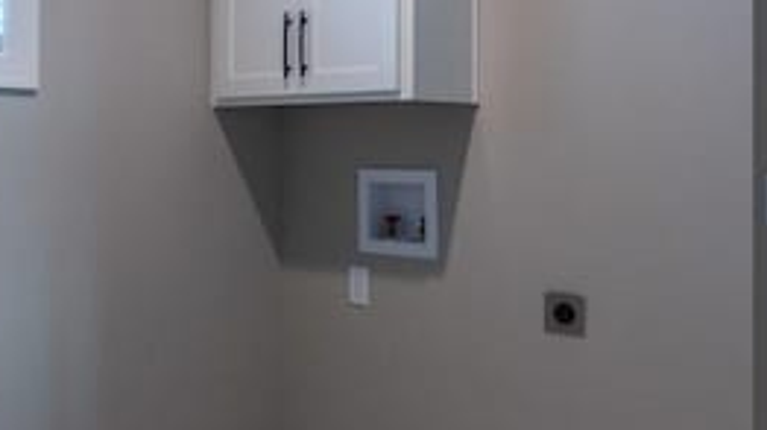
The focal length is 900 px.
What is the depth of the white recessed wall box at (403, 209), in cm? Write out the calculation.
Opposite edges: (398, 168), (398, 258)
Actual size ≈ 28.6 cm
Size in pixels = 258 - 168 = 90 px
Depth = focal length × actual size / size in pixels = 900 × 28.6 / 90 = 286.0 cm
